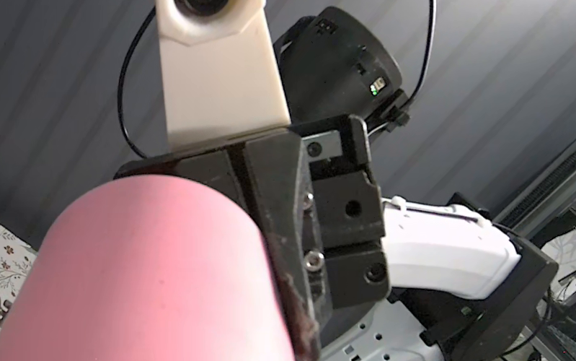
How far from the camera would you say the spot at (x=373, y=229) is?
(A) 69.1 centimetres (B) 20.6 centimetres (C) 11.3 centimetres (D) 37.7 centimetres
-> B
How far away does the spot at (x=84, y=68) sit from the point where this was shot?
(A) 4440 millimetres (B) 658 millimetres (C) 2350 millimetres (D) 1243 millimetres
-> B
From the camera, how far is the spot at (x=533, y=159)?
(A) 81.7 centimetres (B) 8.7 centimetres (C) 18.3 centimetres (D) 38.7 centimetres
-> A
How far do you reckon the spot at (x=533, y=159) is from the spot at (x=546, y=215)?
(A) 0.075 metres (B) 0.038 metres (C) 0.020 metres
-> A
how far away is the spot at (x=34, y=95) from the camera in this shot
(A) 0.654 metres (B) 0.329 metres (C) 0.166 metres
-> A
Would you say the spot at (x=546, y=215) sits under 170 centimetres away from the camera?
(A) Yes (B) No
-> A
